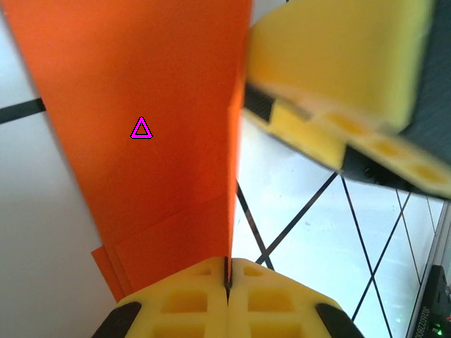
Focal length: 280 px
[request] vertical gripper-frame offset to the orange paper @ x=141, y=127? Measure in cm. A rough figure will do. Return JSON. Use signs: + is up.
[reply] {"up_cm": 4}
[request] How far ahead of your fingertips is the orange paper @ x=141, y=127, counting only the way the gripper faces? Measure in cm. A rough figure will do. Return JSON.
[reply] {"answer_cm": 3}
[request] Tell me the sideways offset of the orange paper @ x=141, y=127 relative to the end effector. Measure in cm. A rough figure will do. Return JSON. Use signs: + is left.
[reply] {"left_cm": 3}
